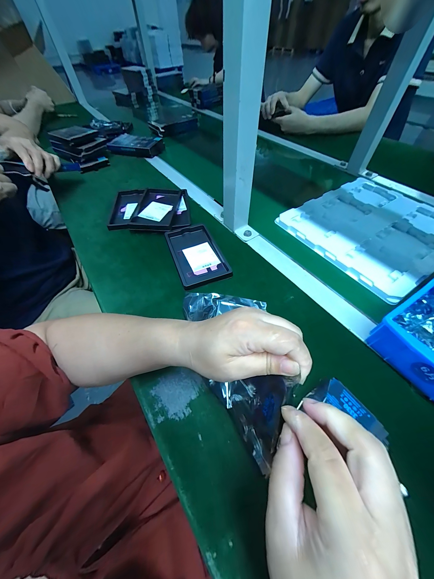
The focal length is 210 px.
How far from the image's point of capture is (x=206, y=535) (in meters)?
0.189

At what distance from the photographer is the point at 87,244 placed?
44.7cm

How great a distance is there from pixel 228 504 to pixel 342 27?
1603 mm

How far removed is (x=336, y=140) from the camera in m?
0.855

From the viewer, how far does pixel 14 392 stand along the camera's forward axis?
199 mm

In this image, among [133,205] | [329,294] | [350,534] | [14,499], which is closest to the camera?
[350,534]

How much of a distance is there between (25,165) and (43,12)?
5.331ft

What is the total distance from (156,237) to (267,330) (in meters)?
0.365

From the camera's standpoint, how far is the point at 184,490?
20.7 cm

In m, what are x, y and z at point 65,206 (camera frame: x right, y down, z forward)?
(-0.397, -0.217, 0.543)

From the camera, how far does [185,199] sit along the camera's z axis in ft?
1.829

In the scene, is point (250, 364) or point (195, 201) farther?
point (195, 201)

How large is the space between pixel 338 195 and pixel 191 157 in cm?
62.7

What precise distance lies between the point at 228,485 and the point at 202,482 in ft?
0.085

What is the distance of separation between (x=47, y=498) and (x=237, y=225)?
458 millimetres

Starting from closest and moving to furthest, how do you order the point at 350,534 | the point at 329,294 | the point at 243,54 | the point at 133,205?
the point at 350,534
the point at 243,54
the point at 329,294
the point at 133,205

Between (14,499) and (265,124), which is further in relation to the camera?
(265,124)

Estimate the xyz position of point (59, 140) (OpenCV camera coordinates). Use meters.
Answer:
(-0.511, -0.482, 0.669)

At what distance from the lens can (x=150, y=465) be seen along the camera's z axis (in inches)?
10.49

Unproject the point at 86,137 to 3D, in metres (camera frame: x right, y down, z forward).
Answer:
(-0.418, -0.486, 0.661)

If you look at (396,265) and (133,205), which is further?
(133,205)

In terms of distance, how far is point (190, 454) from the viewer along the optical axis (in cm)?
22.5

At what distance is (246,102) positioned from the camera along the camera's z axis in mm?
297
